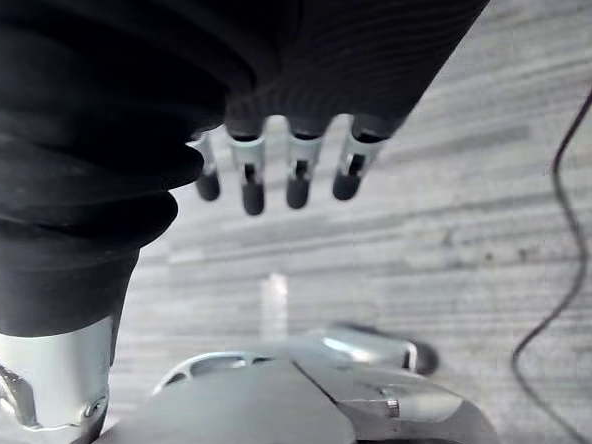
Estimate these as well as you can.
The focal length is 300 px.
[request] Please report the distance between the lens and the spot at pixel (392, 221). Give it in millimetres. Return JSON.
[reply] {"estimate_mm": 563}
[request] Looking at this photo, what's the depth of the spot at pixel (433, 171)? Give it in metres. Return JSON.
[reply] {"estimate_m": 0.562}
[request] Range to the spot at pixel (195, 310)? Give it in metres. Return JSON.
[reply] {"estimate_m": 0.662}
